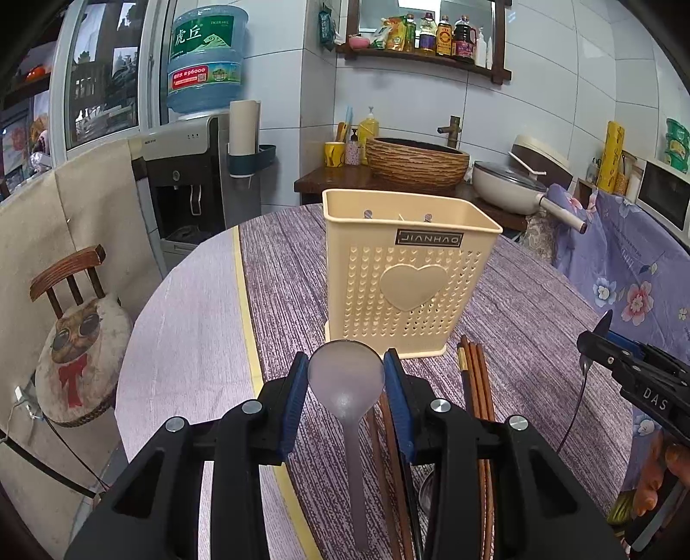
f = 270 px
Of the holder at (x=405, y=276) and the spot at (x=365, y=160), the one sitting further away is the spot at (x=365, y=160).
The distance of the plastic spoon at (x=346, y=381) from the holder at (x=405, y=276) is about 4.3 in.
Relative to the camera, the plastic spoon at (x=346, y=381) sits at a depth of 4.5 in.
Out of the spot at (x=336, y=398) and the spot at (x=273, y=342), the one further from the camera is the spot at (x=273, y=342).
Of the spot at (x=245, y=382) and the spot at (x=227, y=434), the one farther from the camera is the spot at (x=245, y=382).
